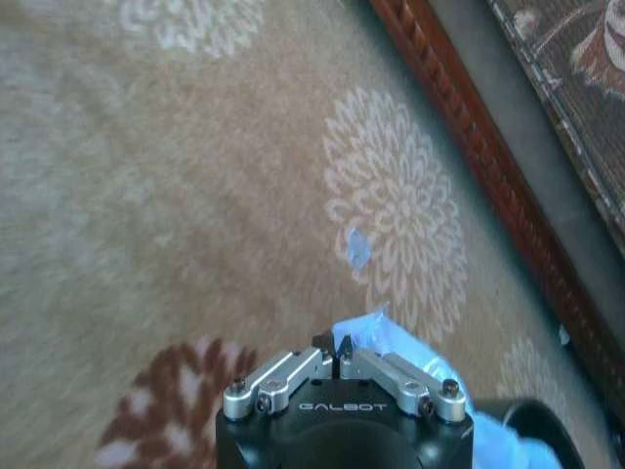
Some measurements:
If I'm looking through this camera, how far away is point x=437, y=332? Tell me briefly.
64.8 centimetres.
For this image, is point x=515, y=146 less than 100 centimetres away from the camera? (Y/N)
Y.
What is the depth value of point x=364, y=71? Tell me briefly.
The depth is 72.1 centimetres.
